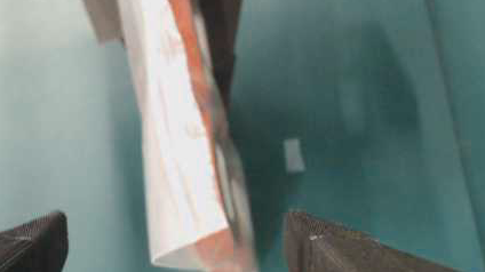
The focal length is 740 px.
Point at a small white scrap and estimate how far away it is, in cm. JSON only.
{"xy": [293, 157], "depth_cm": 39.3}
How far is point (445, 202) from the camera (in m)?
0.374
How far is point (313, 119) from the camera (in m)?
0.396
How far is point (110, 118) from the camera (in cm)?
41.6
